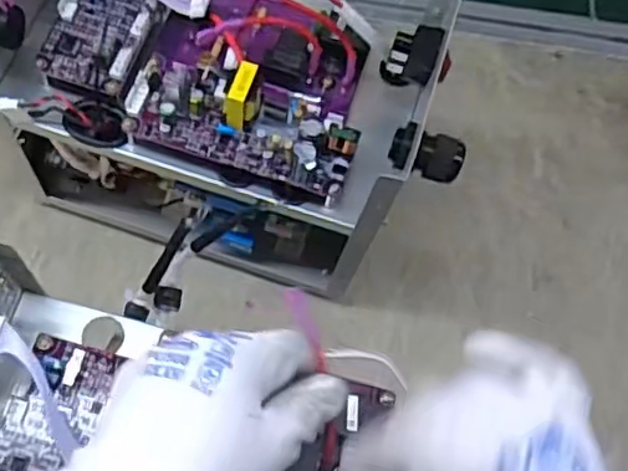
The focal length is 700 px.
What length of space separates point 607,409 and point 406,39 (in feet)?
1.104

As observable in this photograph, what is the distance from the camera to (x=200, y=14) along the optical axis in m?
0.472

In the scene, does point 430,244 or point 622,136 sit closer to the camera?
point 430,244

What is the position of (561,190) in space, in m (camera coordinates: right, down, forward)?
(0.220, -0.039, 0.654)

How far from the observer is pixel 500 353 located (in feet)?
1.025

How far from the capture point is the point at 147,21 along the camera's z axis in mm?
474

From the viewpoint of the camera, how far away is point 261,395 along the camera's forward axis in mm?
293

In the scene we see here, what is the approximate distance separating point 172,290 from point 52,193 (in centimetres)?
17.9

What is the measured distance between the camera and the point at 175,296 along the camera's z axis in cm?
45.9

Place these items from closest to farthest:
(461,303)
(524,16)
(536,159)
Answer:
(461,303)
(536,159)
(524,16)

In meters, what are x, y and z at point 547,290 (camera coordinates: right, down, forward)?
(0.196, 0.048, 0.612)

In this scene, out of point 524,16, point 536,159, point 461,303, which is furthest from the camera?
point 524,16

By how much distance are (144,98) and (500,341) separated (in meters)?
0.264

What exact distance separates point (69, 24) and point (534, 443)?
386mm

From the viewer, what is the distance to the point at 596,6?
749 mm

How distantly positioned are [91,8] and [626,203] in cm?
48.1

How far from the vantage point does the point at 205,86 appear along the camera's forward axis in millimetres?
449

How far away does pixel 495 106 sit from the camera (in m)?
0.691

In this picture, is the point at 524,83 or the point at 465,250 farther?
the point at 524,83

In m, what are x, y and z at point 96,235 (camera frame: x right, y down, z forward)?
(-0.180, 0.000, 0.567)

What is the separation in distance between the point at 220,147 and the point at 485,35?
0.388 metres

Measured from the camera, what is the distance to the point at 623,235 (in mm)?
642
